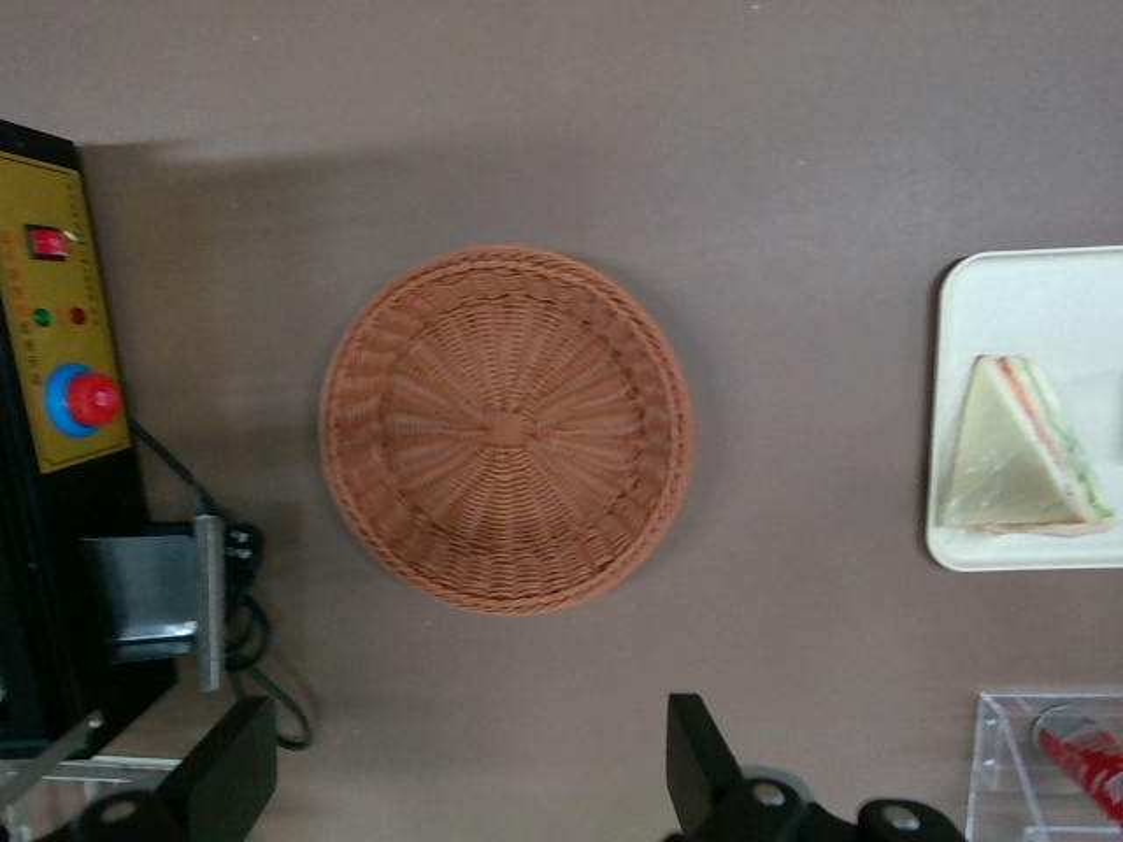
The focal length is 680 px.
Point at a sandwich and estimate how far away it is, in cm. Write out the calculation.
Position in the image: (1020, 449)
Opposite edges: (1020, 531), (1049, 389)
Span in the image = √((1049 − 1020)² + (531 − 389)²) = 145 px
Real span ≈ 12.0 cm
Distance from the camera = focal length × real span ÷ span in the image = 680 × 12.0 ÷ 145 = 56.3 cm
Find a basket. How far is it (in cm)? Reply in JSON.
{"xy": [504, 430], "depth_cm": 57.3}
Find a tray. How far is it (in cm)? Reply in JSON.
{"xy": [955, 542], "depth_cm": 57.3}
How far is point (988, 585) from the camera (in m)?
0.582
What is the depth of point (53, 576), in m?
0.498
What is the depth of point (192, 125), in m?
0.554
